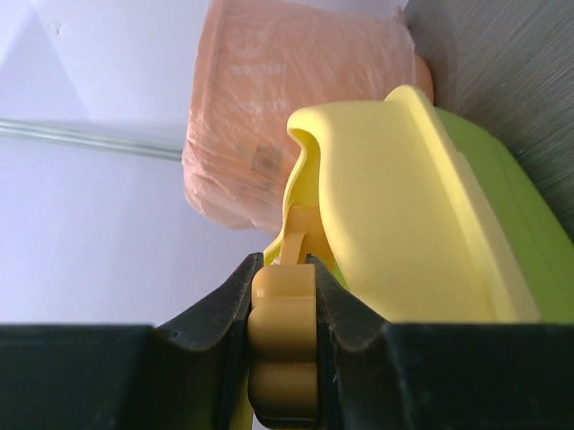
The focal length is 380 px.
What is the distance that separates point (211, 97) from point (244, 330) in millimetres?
298

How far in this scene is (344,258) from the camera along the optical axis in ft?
0.579

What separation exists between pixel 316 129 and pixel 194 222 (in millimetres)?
773

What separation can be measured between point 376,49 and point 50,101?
836 millimetres

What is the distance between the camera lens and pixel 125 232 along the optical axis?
945 millimetres

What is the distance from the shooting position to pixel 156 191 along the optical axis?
39.06 inches

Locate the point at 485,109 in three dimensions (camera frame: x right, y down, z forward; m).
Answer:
(0.164, -0.087, 0.312)

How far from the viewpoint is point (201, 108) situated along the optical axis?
357 mm

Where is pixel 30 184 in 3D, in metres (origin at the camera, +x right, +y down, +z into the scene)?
(-0.641, -0.077, 0.951)

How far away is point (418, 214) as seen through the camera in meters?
0.188

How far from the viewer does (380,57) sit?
365mm

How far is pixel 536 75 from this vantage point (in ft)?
0.848

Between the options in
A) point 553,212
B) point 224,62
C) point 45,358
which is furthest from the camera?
point 224,62

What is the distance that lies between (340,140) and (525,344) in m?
0.207

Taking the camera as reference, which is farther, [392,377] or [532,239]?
[532,239]

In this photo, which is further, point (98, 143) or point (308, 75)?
point (98, 143)

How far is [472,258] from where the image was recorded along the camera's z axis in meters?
0.168

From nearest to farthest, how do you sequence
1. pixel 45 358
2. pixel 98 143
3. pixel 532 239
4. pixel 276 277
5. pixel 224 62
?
1. pixel 45 358
2. pixel 276 277
3. pixel 532 239
4. pixel 224 62
5. pixel 98 143

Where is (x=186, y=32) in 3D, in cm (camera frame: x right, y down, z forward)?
(-17.4, -31.6, 66.0)

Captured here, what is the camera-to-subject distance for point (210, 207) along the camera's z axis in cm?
41.4

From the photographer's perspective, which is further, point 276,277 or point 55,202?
point 55,202

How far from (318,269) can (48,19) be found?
783 millimetres

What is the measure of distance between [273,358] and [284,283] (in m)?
0.020
